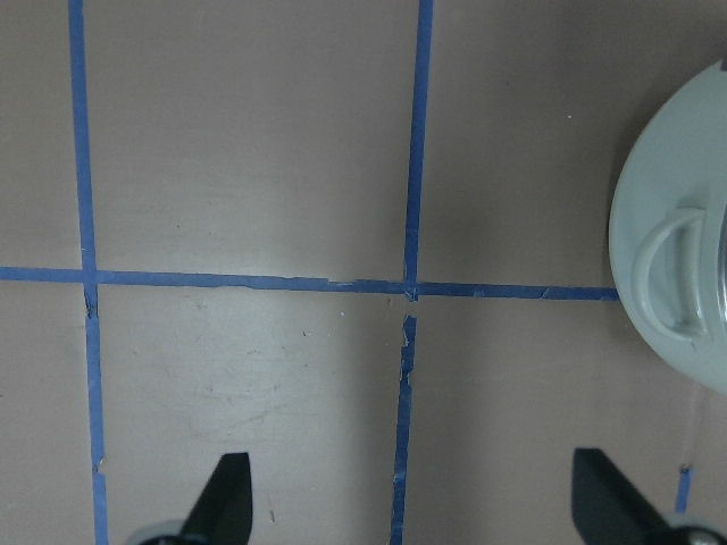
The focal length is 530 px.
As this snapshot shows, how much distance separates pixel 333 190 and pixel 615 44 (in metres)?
0.226

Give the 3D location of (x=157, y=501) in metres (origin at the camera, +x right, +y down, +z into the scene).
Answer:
(-0.169, 0.183, 0.424)

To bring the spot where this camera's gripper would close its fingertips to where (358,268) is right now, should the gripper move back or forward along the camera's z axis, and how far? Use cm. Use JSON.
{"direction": "forward", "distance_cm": 23.6}

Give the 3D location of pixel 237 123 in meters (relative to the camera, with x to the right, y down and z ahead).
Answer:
(-0.091, -0.108, 0.375)

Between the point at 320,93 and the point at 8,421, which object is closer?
the point at 320,93

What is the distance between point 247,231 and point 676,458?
1.289ft

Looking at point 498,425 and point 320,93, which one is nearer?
point 320,93

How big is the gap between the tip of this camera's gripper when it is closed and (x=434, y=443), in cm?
27.8

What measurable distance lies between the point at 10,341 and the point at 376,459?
0.968 feet

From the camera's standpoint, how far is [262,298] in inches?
15.64

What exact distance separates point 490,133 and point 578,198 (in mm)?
83

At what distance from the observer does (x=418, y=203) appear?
38.9 centimetres

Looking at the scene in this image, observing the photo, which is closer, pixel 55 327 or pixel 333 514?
pixel 55 327

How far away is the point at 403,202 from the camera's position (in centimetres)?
38.9

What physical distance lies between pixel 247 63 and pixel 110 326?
0.219 metres

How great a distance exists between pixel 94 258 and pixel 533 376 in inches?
13.61

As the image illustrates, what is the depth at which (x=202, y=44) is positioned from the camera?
36.5 centimetres

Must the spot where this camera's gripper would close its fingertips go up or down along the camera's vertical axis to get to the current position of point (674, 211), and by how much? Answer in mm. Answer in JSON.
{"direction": "up", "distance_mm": 95}

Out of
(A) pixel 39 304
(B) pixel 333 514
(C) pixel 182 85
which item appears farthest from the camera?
(B) pixel 333 514

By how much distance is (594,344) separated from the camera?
16.29 inches

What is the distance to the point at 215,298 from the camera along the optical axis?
1.299 feet

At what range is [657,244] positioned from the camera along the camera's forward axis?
11.79 inches

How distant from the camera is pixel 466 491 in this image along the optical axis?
432mm

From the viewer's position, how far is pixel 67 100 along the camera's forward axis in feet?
1.206

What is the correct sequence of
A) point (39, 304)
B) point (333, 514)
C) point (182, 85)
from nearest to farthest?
point (182, 85) < point (39, 304) < point (333, 514)

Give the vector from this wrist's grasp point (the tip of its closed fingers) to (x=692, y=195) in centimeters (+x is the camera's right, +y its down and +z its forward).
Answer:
(17.5, -10.3, 14.3)

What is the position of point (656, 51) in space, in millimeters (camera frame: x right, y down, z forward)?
(208, -160, 377)
